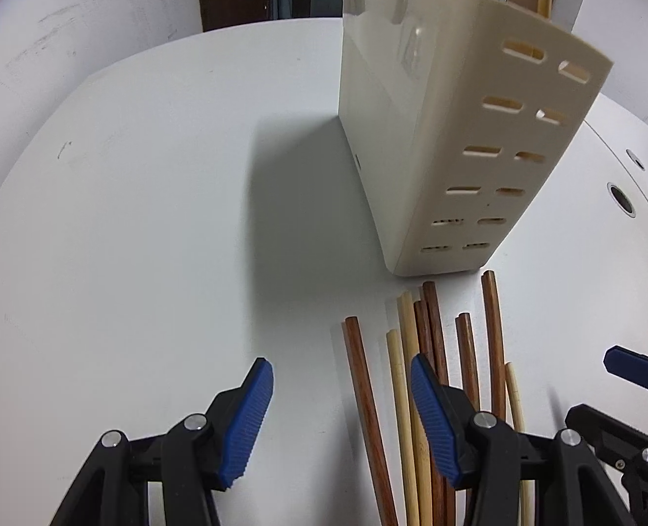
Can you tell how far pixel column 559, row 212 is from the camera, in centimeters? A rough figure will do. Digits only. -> 24
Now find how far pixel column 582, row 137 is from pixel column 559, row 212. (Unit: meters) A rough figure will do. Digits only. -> 0.26
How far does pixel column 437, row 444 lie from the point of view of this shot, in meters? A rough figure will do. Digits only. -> 0.07
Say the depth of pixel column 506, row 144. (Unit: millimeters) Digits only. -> 96
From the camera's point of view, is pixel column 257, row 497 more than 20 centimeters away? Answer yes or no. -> No.
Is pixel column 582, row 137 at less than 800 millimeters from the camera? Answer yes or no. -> Yes.
